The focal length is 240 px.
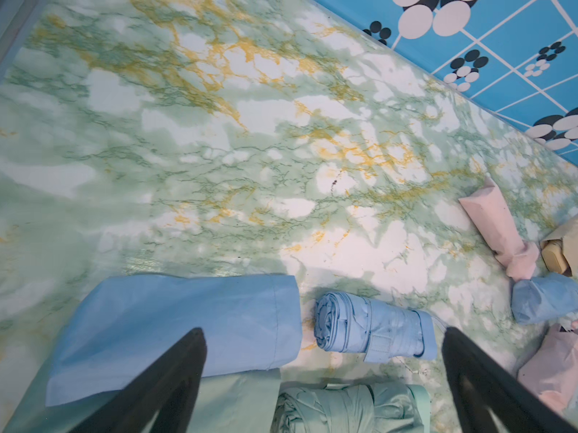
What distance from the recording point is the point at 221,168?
0.911ft

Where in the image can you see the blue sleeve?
(186, 323)

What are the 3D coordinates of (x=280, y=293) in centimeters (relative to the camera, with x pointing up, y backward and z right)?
(-7.0, -24.4, -0.6)

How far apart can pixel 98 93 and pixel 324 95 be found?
10.01 inches

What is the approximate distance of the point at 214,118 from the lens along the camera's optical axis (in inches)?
11.16

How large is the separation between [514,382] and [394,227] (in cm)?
30.0

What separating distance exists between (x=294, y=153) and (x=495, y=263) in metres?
0.412

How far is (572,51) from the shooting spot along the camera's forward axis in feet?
1.177

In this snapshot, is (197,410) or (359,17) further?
(359,17)

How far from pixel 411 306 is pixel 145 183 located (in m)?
0.355

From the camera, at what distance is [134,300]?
0.209 meters

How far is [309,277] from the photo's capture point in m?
0.291

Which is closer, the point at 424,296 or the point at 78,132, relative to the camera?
the point at 78,132

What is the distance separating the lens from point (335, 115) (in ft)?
1.110

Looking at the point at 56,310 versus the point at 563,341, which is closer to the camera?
the point at 56,310

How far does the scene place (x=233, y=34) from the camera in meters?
0.307

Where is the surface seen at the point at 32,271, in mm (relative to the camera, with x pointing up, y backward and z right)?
(-40, -222, -199)

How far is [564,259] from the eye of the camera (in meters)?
0.431
